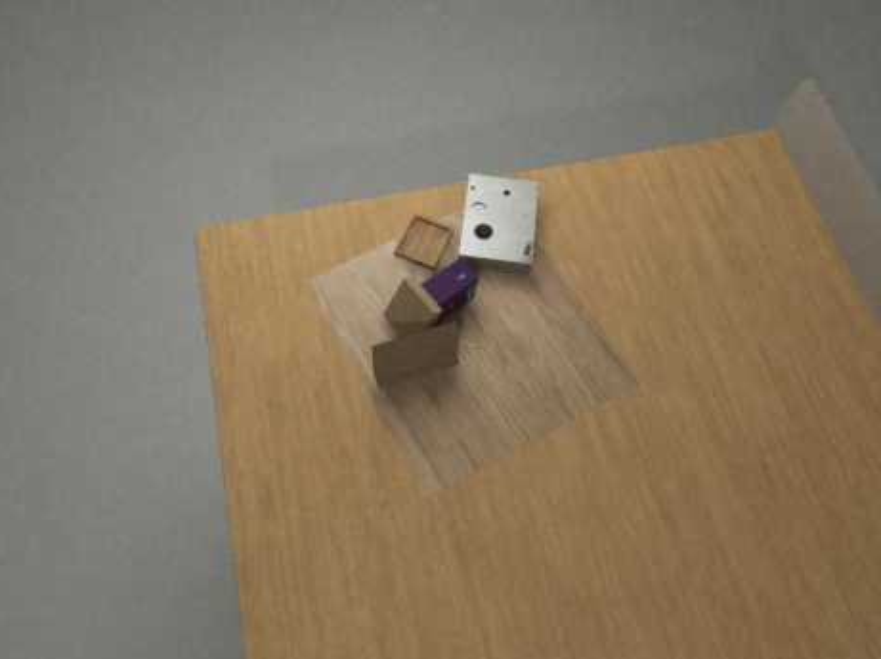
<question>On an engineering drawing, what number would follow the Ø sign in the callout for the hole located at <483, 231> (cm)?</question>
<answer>3 centimetres</answer>
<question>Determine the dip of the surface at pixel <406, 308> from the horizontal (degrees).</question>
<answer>61°</answer>
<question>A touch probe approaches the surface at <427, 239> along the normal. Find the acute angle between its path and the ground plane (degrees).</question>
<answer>90°</answer>
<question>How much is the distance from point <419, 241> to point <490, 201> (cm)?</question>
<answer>14 centimetres</answer>
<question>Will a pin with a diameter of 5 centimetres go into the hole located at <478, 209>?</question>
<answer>nope</answer>
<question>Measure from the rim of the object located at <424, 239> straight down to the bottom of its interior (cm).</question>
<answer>1 centimetre</answer>
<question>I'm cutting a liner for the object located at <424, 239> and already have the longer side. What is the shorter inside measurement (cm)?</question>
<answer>6 centimetres</answer>
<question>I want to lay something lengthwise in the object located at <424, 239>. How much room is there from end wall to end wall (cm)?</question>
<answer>7 centimetres</answer>
